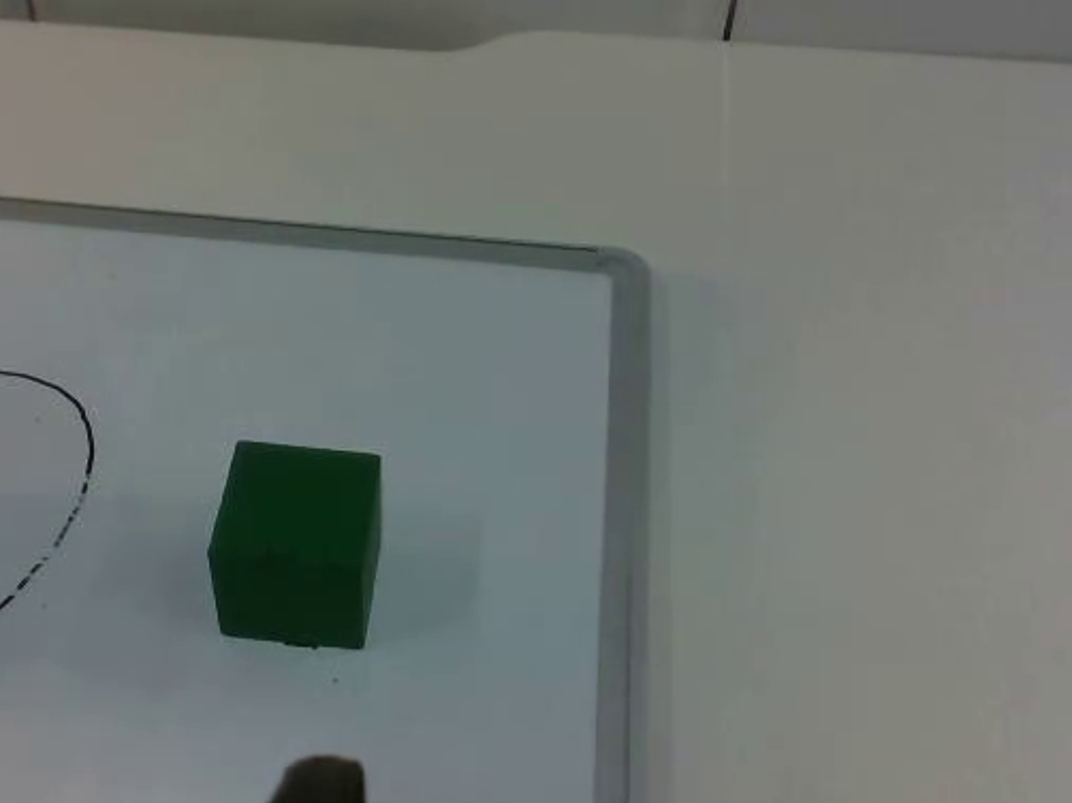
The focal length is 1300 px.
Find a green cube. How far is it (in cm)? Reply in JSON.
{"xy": [300, 543], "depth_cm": 41.2}
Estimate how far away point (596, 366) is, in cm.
53.6
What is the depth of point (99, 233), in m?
0.59
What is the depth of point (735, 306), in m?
0.57
